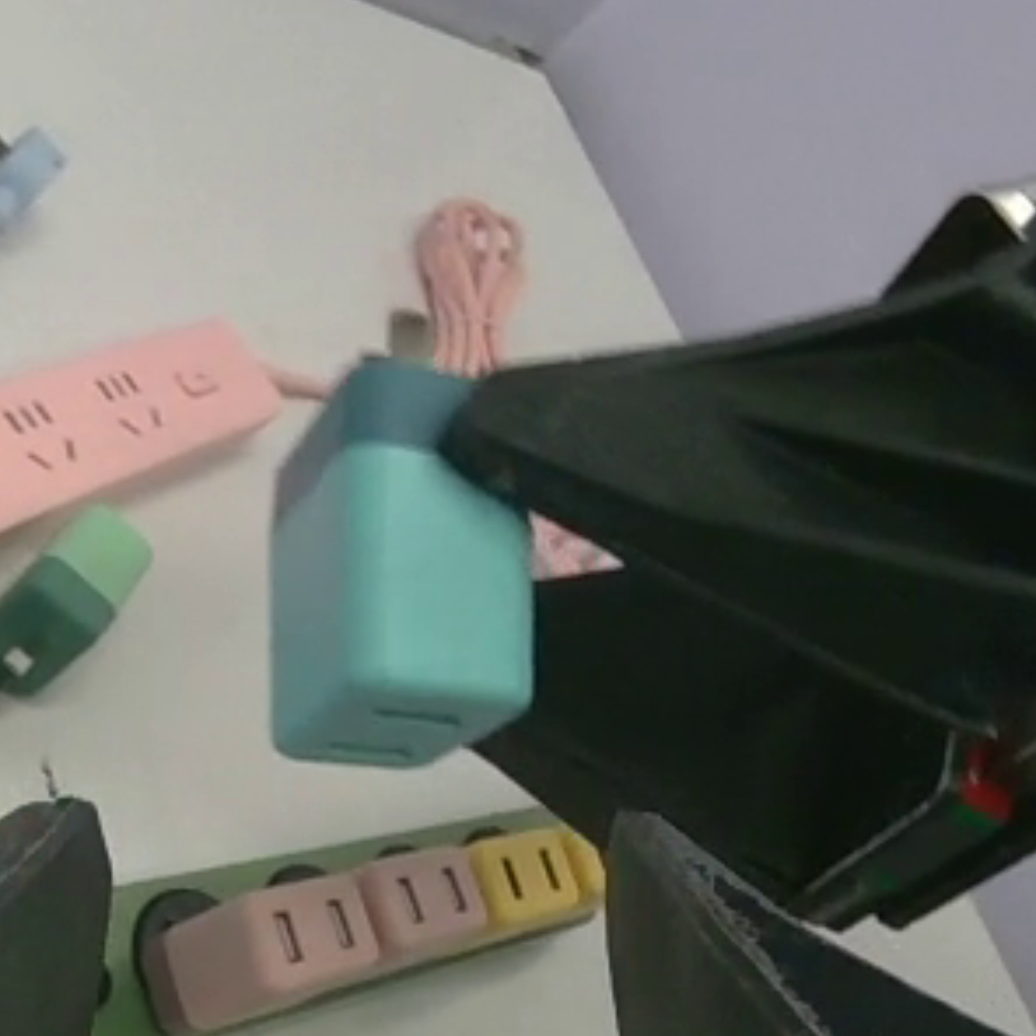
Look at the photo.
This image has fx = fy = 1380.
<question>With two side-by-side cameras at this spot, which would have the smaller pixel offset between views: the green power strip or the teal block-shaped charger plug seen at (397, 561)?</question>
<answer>The green power strip.</answer>
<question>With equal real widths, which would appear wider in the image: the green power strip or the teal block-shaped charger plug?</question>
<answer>The teal block-shaped charger plug.</answer>
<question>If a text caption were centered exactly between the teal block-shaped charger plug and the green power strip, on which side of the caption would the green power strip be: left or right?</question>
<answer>Left.</answer>
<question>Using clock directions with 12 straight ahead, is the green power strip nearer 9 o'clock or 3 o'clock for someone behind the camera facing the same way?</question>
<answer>9 o'clock.</answer>
